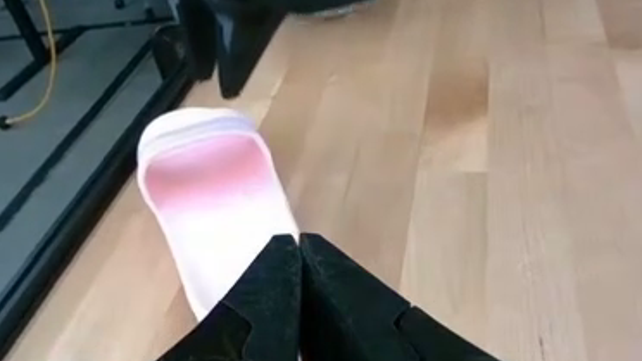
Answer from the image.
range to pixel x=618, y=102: 443 mm
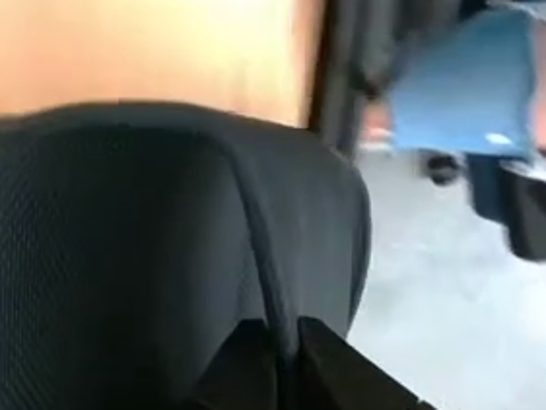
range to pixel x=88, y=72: 169 mm
